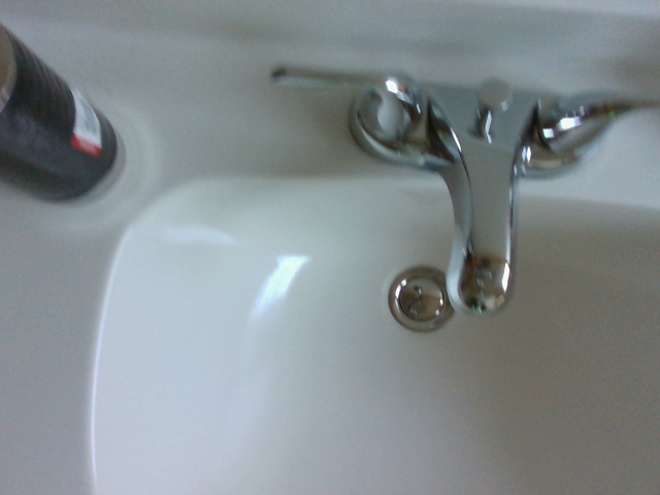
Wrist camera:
(1) Is distance camera to point <342, 343> smaller than 58 centimeters? Answer in JSON.
Solution: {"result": true}
(2) camera to point <295, 479> distance pls
Give it in cm. Answer in JSON.
Solution: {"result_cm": 36.1}
(3) How far is point <111, 311> from me, looking through this camera (cm)? Answer in JSON.
Solution: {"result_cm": 37.1}
(4) Estimate how far from the lens point <397, 117> is. Give it in cm. Answer in JSON.
Solution: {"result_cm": 37.0}
